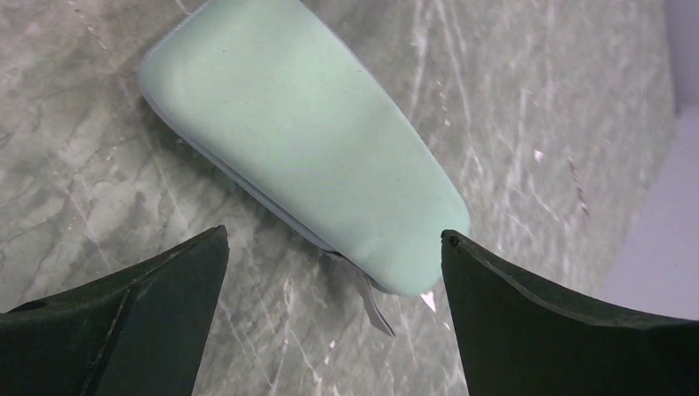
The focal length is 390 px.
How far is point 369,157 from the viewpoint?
0.559 feet

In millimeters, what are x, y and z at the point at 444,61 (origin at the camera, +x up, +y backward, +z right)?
(96, -270, 67)

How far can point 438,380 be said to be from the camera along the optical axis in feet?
1.077

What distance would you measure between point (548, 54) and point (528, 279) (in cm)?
32.2

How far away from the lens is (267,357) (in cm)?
22.4

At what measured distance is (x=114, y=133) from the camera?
16.0 centimetres

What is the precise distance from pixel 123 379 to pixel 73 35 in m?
0.134

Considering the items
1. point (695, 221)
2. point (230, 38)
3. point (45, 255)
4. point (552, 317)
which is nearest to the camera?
point (552, 317)

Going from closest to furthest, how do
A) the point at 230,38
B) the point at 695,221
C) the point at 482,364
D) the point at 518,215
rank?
the point at 482,364, the point at 230,38, the point at 518,215, the point at 695,221

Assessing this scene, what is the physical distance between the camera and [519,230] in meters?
0.366

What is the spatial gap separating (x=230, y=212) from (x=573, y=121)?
1.194ft

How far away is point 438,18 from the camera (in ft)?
0.849

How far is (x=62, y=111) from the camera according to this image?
14.8cm

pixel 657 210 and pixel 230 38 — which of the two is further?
pixel 657 210

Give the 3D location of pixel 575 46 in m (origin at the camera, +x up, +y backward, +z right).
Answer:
(0.148, -0.374, 0.222)

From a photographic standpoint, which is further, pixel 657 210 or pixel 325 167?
pixel 657 210

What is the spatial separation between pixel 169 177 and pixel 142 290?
9.8 centimetres

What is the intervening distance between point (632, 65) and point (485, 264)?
49.9 centimetres

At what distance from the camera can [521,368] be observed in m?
0.082

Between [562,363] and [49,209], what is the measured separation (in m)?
0.179

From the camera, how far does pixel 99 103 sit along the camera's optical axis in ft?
0.508

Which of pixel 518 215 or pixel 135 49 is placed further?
pixel 518 215

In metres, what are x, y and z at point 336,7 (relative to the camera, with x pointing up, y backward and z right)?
(0.106, -0.212, -0.007)
